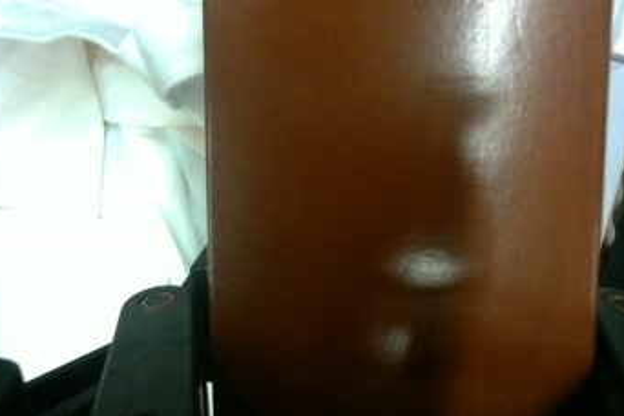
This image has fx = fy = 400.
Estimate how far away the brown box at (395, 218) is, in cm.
6.4
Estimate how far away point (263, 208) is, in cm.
6.5
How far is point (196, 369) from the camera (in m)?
0.061
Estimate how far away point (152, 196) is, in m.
0.229
